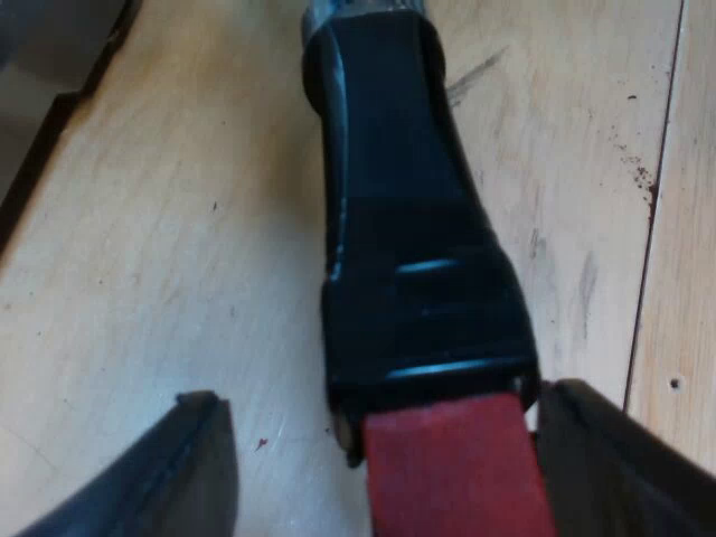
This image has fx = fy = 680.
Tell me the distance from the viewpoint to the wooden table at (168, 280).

Depth: 10.6 inches.

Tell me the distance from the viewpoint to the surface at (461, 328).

Depth: 3.7 inches.

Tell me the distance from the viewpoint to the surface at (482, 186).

Depth: 11.2 inches.

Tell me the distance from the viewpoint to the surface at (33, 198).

Depth: 11.2 inches.

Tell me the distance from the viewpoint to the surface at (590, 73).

Depth: 12.1 inches.

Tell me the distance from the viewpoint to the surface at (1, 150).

Depth: 10.1 inches.

